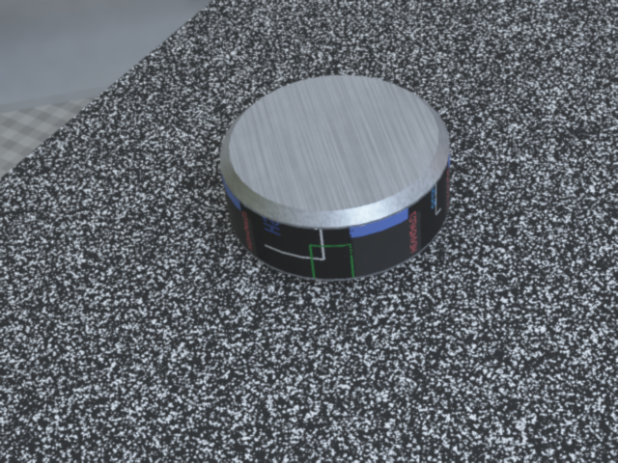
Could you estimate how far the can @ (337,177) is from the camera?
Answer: About 40.7 centimeters
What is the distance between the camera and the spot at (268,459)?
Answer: About 36.6 centimeters
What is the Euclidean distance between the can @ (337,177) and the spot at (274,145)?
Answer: About 3.0 centimeters
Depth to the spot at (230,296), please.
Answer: About 41.8 centimeters
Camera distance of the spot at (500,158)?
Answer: About 45.9 centimeters
